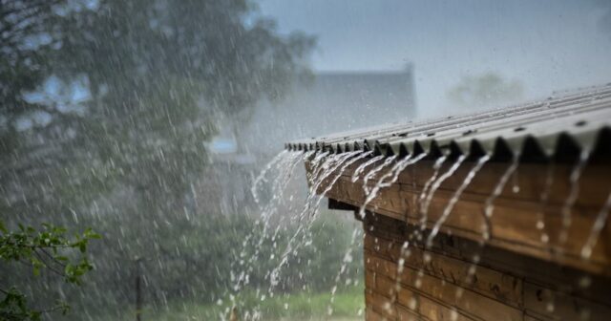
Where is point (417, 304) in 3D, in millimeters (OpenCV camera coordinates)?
(625, 801, 3178)

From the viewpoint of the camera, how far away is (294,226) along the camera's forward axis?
70.5ft

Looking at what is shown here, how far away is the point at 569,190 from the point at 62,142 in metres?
16.3

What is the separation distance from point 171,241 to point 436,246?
50.9 ft

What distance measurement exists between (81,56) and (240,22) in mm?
6319

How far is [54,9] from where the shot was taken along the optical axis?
53.8ft

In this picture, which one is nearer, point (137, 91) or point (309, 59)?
point (137, 91)

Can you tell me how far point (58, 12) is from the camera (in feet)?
53.9

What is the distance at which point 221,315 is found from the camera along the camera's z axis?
51.1ft

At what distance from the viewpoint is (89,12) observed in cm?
1728

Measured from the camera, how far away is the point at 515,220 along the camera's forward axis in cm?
156

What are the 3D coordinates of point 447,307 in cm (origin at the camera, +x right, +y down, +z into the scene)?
(70, 72, 282)

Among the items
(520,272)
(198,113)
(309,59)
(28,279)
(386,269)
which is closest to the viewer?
(520,272)

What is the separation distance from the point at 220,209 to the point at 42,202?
6554 millimetres

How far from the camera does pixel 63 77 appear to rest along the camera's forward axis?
1608 centimetres

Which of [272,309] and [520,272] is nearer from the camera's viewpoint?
[520,272]

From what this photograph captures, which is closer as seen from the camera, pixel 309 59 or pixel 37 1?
pixel 37 1

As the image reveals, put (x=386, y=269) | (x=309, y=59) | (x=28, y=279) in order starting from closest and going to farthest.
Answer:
(x=386, y=269) → (x=28, y=279) → (x=309, y=59)

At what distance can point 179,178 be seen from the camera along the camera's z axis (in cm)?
1733

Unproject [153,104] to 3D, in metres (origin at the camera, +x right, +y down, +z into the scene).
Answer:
(-4.58, -1.68, 17.16)

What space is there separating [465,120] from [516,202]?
70.1 inches

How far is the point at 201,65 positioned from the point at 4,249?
17.2 m

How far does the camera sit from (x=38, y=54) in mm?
15586
